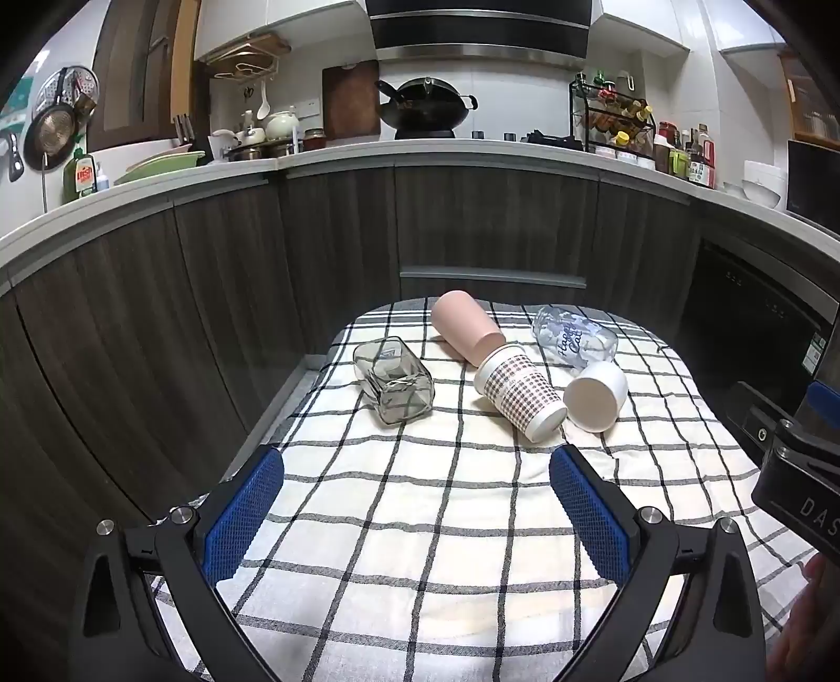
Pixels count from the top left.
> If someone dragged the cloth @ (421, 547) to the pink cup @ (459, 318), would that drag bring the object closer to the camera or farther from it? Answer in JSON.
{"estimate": "farther"}
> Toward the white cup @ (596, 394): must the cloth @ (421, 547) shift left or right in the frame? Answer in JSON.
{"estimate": "right"}
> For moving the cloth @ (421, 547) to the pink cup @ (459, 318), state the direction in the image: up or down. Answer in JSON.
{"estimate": "up"}
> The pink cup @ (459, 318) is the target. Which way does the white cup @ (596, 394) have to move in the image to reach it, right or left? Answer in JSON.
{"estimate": "left"}
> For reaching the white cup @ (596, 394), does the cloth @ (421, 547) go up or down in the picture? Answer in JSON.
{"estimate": "up"}
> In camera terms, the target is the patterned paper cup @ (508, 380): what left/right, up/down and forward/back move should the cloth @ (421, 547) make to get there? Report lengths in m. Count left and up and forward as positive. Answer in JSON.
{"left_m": -0.091, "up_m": 0.128, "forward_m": 0.099}
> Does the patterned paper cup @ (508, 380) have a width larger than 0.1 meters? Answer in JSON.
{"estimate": false}
